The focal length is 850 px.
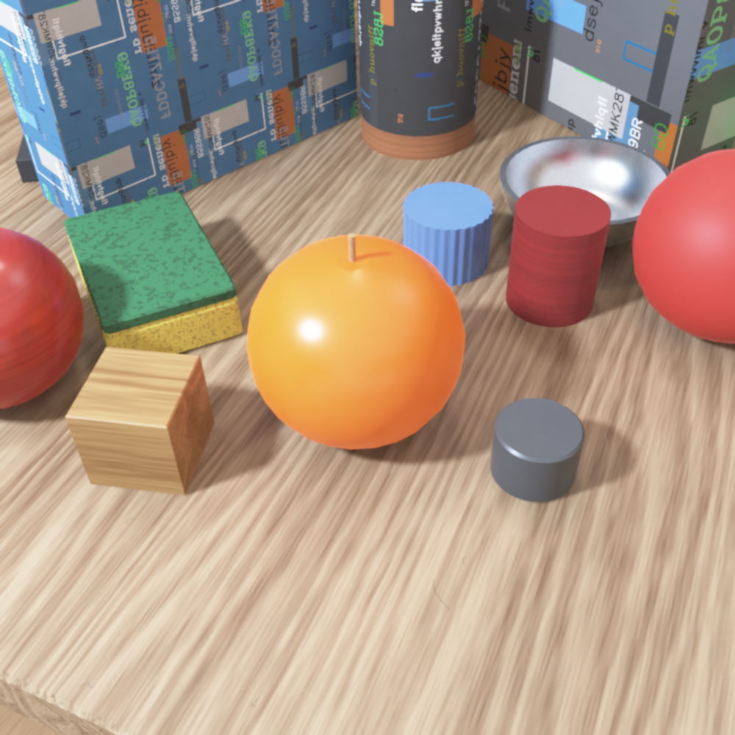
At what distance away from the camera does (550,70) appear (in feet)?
1.66

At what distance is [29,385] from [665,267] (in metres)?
0.25

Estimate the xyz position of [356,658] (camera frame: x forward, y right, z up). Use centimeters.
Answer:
(26.4, -0.3, -9.0)

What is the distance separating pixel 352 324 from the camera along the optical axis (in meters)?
0.28

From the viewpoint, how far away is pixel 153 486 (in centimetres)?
31.2

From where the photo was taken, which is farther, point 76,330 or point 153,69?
point 153,69

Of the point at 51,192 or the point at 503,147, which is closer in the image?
the point at 51,192

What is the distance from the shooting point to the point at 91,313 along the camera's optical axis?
0.39 metres

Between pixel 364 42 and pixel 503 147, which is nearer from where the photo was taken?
pixel 364 42

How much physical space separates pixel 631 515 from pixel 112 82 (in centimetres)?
30.6

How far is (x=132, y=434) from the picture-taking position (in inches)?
11.53

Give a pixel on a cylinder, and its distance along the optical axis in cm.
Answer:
(556, 255), 35.2 cm

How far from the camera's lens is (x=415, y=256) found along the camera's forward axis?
0.995ft

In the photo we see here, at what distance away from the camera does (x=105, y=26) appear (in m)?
0.39

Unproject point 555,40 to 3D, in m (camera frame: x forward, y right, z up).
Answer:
(0.493, 0.109, 0.190)

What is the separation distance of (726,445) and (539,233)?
0.363 ft

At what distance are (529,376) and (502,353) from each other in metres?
0.02

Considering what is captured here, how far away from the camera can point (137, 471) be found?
30.7 cm
